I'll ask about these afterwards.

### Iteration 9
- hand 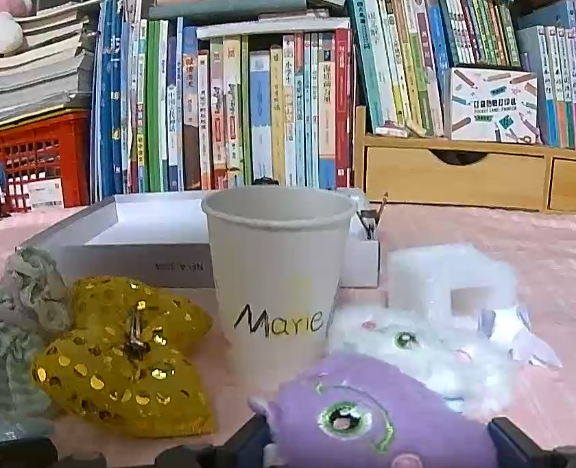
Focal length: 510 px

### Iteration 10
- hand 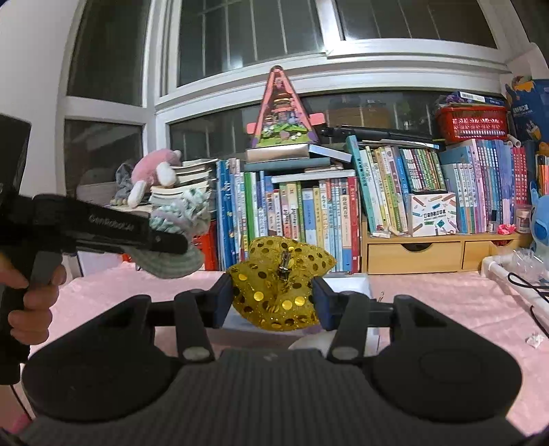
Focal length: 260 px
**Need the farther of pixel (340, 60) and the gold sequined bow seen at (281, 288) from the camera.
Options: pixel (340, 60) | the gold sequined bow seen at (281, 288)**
pixel (340, 60)

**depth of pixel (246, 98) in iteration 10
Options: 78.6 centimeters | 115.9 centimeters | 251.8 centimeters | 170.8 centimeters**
78.6 centimeters

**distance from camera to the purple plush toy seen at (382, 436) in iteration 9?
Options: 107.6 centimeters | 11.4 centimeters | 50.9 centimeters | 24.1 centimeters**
11.4 centimeters

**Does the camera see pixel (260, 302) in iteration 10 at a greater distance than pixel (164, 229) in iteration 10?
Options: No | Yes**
No

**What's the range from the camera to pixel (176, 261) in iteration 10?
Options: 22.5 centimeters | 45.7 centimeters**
22.5 centimeters

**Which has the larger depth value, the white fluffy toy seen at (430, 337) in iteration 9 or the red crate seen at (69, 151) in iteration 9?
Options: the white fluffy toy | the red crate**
the red crate

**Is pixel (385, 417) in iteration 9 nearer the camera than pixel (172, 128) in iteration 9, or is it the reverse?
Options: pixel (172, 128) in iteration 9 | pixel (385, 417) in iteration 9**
pixel (385, 417) in iteration 9

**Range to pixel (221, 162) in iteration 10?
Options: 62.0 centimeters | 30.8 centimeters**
62.0 centimeters

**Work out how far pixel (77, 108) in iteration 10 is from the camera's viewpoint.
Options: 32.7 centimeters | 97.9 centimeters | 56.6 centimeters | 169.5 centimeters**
56.6 centimeters

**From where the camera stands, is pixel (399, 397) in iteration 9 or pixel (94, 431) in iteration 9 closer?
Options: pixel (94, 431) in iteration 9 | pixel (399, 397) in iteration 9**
pixel (399, 397) in iteration 9

